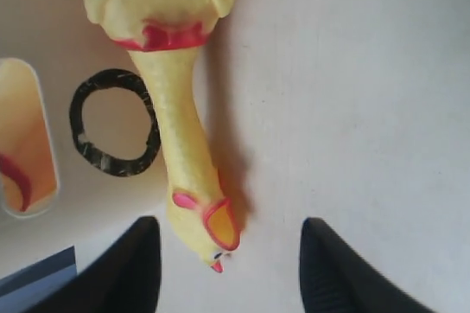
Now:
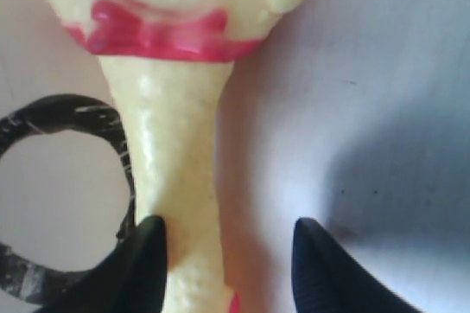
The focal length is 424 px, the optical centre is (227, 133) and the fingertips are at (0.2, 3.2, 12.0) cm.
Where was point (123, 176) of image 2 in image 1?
[145, 110]
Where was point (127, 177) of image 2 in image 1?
[148, 111]
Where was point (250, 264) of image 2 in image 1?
[221, 157]
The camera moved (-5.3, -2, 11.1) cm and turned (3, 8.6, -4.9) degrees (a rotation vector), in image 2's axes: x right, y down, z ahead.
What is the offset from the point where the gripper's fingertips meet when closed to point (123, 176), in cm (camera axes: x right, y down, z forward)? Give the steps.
Same point in image 1: (145, 110)
Lens distortion: small
Corrected for the turn = (145, 110) rotated by (-3, -8.6, 4.9) degrees = (78, 122)
Shift in y = 122 - 176 = -54 px
Pixels from centre = 122 - 133 = -11 px
Depth = (focal length * move down - pixels from centre * move ahead) / shift = (424 * (-2) - (-11) * 11.1) / (-54) = (-848 - (-122.1)) / (-54) = -725.9 / (-54) = 13.4 cm
Right of the camera = (x - centre x) * depth / focal length = (123 - 227) * 13.4 / 424 = -3.3 cm
Down from the camera = (y - centre y) * depth / focal length = (176 - 133) * 13.4 / 424 = 1.4 cm
From the fingertips = (right, down, depth) - fingertips = (-3.3, 1.4, 13.4) - (0.2, 3.2, 12.0) = (-3.5, -1.8, 1.4) cm
Between the fingers? no
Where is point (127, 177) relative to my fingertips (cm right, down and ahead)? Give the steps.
Same point in image 1: (148, 111)
Lens distortion: small
Corrected for the turn = (148, 111) rotated by (-3, -8.6, 4.9) degrees = (81, 123)
Shift in y = 123 - 177 = -54 px
Pixels from centre = 123 - 133 = -10 px
Depth = (focal length * move down - pixels from centre * move ahead) / shift = (424 * (-2) - (-10) * 11.1) / (-54) = (-848 - (-111)) / (-54) = -737 / (-54) = 13.6 cm
Right of the camera = (x - centre x) * depth / focal length = (127 - 227) * 13.6 / 424 = -3.2 cm
Down from the camera = (y - centre y) * depth / focal length = (177 - 133) * 13.6 / 424 = 1.4 cm
From the fingertips = (right, down, depth) - fingertips = (-3.2, 1.4, 13.6) - (0.2, 3.2, 12.0) = (-3.4, -1.8, 1.6) cm
Between the fingers? no
